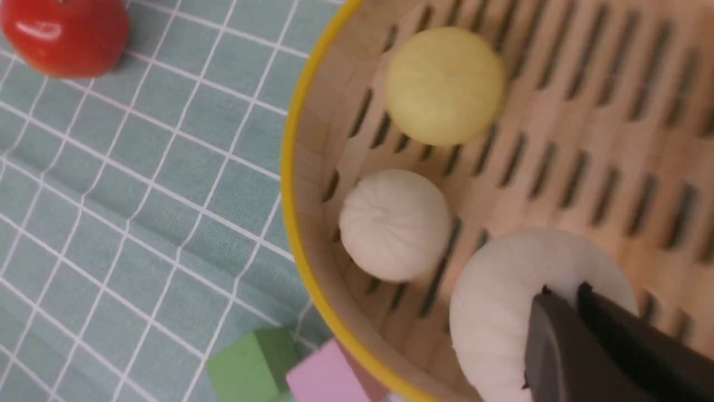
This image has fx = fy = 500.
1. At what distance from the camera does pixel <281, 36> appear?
0.33 meters
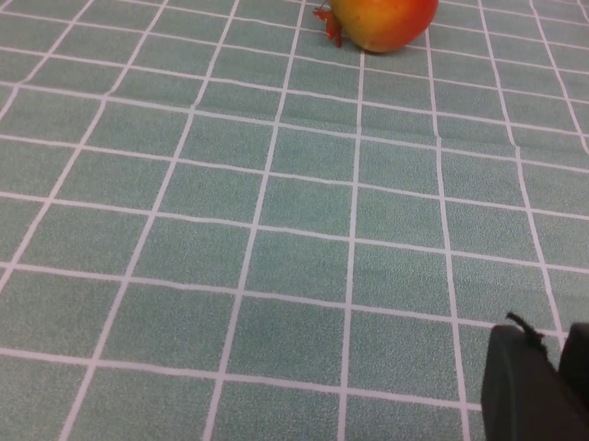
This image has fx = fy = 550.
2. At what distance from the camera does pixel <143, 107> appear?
0.33 meters
